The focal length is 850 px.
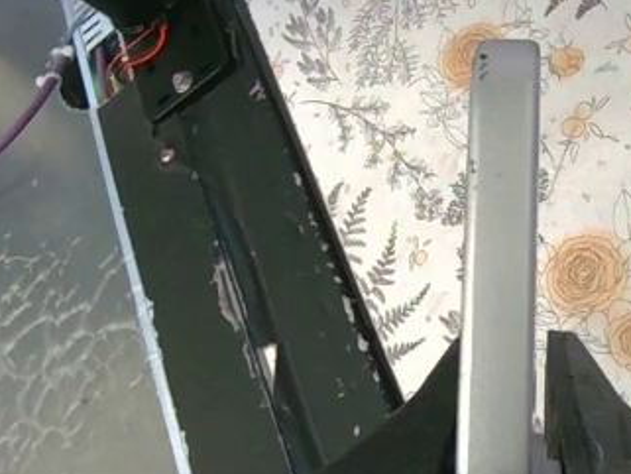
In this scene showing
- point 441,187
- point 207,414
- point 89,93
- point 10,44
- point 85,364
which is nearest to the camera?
point 441,187

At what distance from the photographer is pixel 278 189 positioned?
512 mm

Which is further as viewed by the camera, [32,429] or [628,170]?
[32,429]

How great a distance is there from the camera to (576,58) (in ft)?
1.38

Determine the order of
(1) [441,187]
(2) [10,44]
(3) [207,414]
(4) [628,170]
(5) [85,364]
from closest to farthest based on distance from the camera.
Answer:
(4) [628,170] → (1) [441,187] → (3) [207,414] → (5) [85,364] → (2) [10,44]

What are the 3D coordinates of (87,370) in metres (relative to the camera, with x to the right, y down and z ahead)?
(-0.131, 0.080, 0.555)

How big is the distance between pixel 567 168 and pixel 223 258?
21.2 centimetres

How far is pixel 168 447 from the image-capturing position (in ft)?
1.63

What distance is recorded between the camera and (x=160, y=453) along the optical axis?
497 millimetres

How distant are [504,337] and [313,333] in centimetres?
38.2

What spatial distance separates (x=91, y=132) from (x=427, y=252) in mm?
294

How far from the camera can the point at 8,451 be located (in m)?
0.57

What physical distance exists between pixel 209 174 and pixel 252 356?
0.13 m

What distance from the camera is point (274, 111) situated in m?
0.54

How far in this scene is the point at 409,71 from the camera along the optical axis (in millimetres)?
485

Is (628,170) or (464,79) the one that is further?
(464,79)

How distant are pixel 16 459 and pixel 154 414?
110mm

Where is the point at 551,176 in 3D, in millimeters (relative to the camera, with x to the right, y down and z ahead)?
(116, -30, 408)

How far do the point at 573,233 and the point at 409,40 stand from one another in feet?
0.54

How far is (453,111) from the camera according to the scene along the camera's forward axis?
45.7cm

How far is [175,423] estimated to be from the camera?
0.50 metres

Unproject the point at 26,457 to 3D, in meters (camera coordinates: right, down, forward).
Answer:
(-0.167, 0.132, 0.562)
